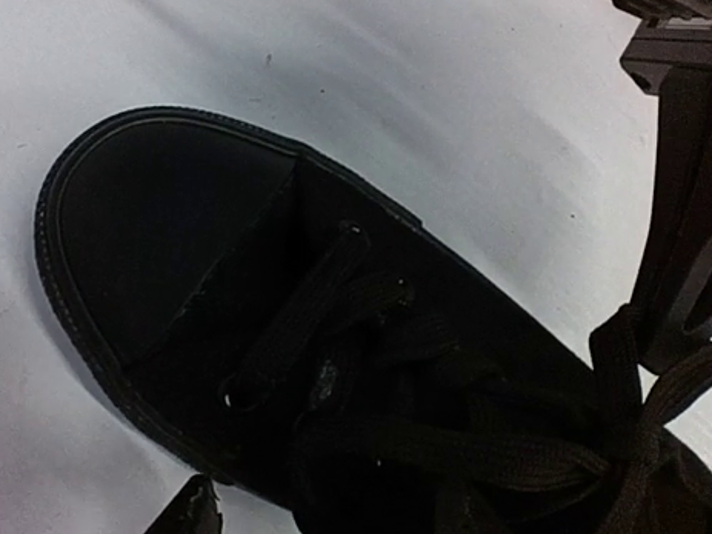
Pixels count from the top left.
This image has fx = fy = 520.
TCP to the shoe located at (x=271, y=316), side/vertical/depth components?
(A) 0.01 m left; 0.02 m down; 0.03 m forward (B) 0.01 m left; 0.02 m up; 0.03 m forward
B

